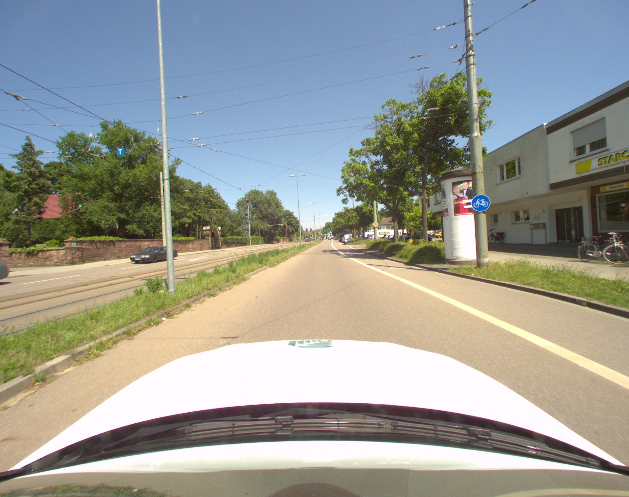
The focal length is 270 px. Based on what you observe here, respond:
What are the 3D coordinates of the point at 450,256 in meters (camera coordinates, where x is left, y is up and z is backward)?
(-5.94, -0.33, -12.29)

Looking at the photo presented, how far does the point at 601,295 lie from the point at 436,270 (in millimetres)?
5768

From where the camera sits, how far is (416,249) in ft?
48.9

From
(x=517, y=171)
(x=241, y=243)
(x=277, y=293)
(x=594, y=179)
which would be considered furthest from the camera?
(x=241, y=243)

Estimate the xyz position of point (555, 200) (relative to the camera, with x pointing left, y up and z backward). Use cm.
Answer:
(-1491, 296, -1734)

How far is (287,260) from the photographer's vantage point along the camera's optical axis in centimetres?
1827

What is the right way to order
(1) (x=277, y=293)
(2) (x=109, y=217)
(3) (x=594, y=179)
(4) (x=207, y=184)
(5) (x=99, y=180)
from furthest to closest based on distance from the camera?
1. (4) (x=207, y=184)
2. (5) (x=99, y=180)
3. (2) (x=109, y=217)
4. (3) (x=594, y=179)
5. (1) (x=277, y=293)

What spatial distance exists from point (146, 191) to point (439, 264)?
50179mm

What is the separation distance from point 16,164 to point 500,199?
133ft

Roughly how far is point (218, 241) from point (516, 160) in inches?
1818

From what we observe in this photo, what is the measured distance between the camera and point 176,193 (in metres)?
46.9

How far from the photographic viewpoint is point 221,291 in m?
7.94

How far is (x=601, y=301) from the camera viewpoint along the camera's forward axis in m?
5.65

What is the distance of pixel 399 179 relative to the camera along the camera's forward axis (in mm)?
17809

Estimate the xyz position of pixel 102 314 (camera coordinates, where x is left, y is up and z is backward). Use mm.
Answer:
(4053, -1239, -5117)

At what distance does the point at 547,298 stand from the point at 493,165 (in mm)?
17181

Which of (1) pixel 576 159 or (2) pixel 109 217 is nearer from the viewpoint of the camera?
(1) pixel 576 159

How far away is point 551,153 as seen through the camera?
49.3 feet

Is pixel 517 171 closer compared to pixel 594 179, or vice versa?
pixel 594 179

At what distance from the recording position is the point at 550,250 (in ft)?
46.8

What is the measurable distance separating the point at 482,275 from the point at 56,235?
4992cm

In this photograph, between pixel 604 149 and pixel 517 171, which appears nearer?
pixel 604 149

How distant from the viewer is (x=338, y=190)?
26.6m
